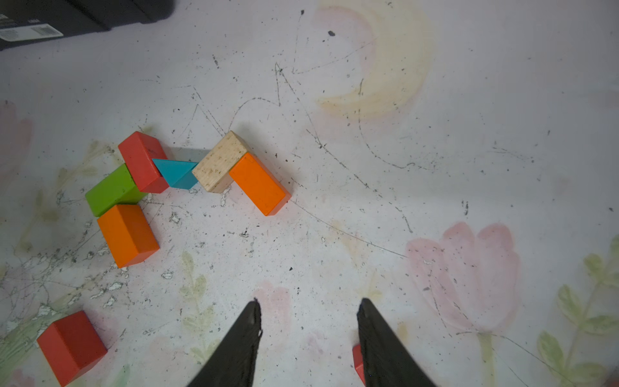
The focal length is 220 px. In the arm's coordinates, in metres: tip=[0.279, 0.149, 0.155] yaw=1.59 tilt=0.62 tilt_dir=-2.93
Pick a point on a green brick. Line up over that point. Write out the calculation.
Green brick: at (117, 190)
Going straight down, the gripper lands at: (325, 260)
Gap right in the picture ≈ -0.232 m
Gap up in the picture ≈ 0.069 m
Picture right, in the arm's axes = (cos(yaw), sin(yaw)) = (cos(1.59), sin(1.59)) = (-0.019, 1.000)
Picture up, in the arm's axes = (-sin(yaw), cos(yaw)) = (-1.000, -0.019)
Move = gap right · picture right + gap up · picture up = -0.232 · (-0.019, 1.000) + 0.069 · (-1.000, -0.019) = (-0.065, -0.233) m
Target = tip + move = (0.279, 0.149) + (-0.065, -0.233) = (0.214, -0.084) m
Distance to move = √((-0.065)² + (-0.233)²) = 0.242 m
Lined up before the move (within 0.02 m)? 0.242 ≥ 0.02, so no
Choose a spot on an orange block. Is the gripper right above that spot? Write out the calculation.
Orange block: at (125, 229)
Going straight down, the gripper lands at: (325, 260)
Gap right in the picture ≈ -0.216 m
Gap up in the picture ≈ 0.029 m
Picture right, in the arm's axes = (cos(yaw), sin(yaw)) = (cos(1.59), sin(1.59)) = (-0.019, 1.000)
Picture up, in the arm's axes = (-sin(yaw), cos(yaw)) = (-1.000, -0.019)
Move = gap right · picture right + gap up · picture up = -0.216 · (-0.019, 1.000) + 0.029 · (-1.000, -0.019) = (-0.025, -0.217) m
Target = tip + move = (0.279, 0.149) + (-0.025, -0.217) = (0.254, -0.068) m
Distance to move = √((-0.025)² + (-0.217)²) = 0.218 m
Lined up (within 0.02 m)? 0.218 ≥ 0.02, so no
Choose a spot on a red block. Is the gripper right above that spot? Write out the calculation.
Red block: at (140, 148)
Going straight down, the gripper lands at: (325, 260)
Gap right in the picture ≈ -0.204 m
Gap up in the picture ≈ 0.113 m
Picture right, in the arm's axes = (cos(yaw), sin(yaw)) = (cos(1.59), sin(1.59)) = (-0.019, 1.000)
Picture up, in the arm's axes = (-sin(yaw), cos(yaw)) = (-1.000, -0.019)
Move = gap right · picture right + gap up · picture up = -0.204 · (-0.019, 1.000) + 0.113 · (-1.000, -0.019) = (-0.109, -0.206) m
Target = tip + move = (0.279, 0.149) + (-0.109, -0.206) = (0.170, -0.057) m
Distance to move = √((-0.109)² + (-0.206)²) = 0.233 m
Lined up (within 0.02 m)? 0.233 ≥ 0.02, so no
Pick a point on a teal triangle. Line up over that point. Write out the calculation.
Teal triangle: at (175, 170)
Going straight down, the gripper lands at: (325, 260)
Gap right in the picture ≈ -0.160 m
Gap up in the picture ≈ 0.089 m
Picture right, in the arm's axes = (cos(yaw), sin(yaw)) = (cos(1.59), sin(1.59)) = (-0.019, 1.000)
Picture up, in the arm's axes = (-sin(yaw), cos(yaw)) = (-1.000, -0.019)
Move = gap right · picture right + gap up · picture up = -0.160 · (-0.019, 1.000) + 0.089 · (-1.000, -0.019) = (-0.086, -0.162) m
Target = tip + move = (0.279, 0.149) + (-0.086, -0.162) = (0.193, -0.013) m
Distance to move = √((-0.086)² + (-0.162)²) = 0.183 m
Lined up before the move (within 0.02 m)? 0.183 ≥ 0.02, so no
